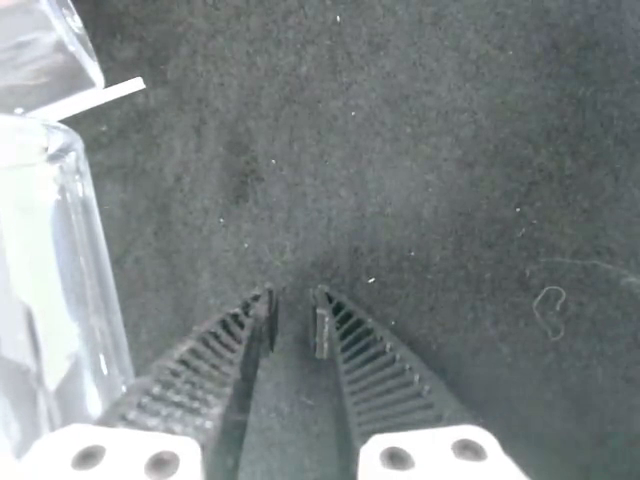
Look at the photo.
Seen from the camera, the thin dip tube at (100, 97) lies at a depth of 15 cm.
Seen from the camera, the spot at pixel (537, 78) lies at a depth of 15 cm.
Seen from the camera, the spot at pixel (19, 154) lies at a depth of 15 cm.
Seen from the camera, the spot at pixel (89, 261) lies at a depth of 15 cm.
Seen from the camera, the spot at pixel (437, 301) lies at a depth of 15 cm.
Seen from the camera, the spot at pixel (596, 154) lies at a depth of 15 cm.
